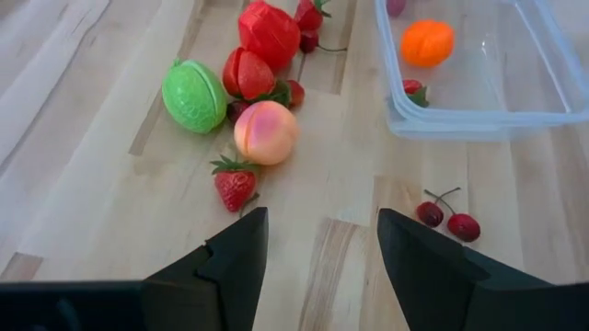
> Looking at the picture, what's the actual width of the green ball at column 193, row 92?
~59 mm
> Edge to edge, how wide is the orange ball at column 428, row 37?
~49 mm
> quick check: the orange ball at column 428, row 37 or the green ball at column 193, row 92 closer to cam?
the green ball
> How far off is the small red strawberry at column 297, row 91 from whoever took this picture?
~286 mm
